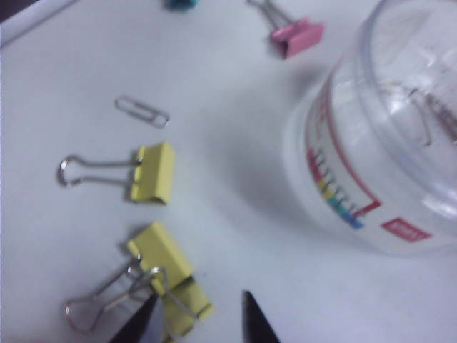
Along the gripper's pointing direction, the yellow clips at (154,182) lies ahead of the fingertips by 5.4 cm.
Aiming the tool tip at the yellow clips at (154,182) without moving forward requires 2.6 cm left and 0.8 cm up.
